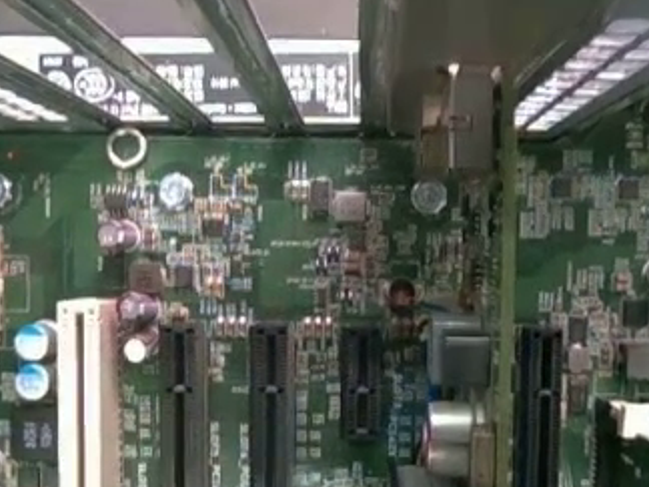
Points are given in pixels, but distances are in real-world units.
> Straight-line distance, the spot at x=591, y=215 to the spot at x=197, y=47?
roughly 9.9 cm
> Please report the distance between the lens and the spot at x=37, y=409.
roughly 18.2 cm
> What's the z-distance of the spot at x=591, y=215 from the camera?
roughly 18.1 cm
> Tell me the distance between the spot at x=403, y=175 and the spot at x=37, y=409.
roughly 10.0 cm
